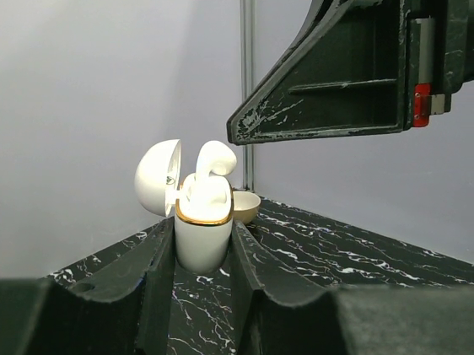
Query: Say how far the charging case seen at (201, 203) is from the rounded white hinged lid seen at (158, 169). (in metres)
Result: It's about 0.020 m.
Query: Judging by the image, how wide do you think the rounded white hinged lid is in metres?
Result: 0.017 m or so.
